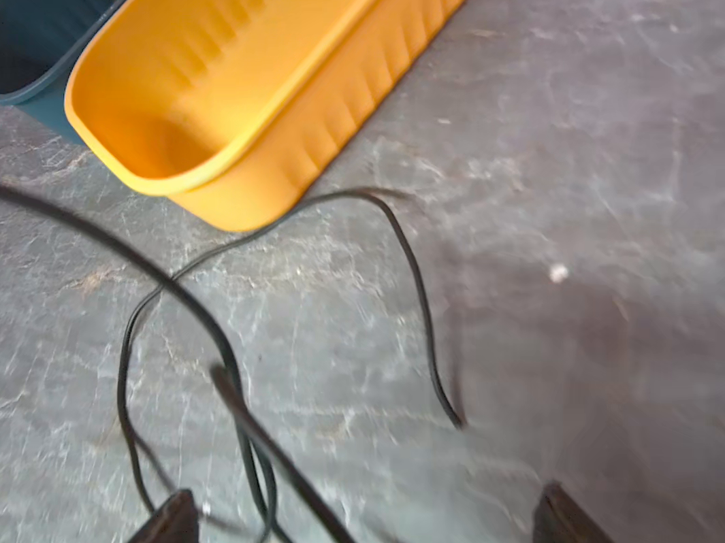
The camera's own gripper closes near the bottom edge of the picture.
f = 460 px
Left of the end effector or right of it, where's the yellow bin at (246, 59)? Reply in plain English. Relative to my fingers, the yellow bin is on my left.
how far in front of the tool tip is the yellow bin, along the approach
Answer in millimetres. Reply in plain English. Projected onto the approach axis, the distance from the fingertips to the yellow bin comes to 286 mm.
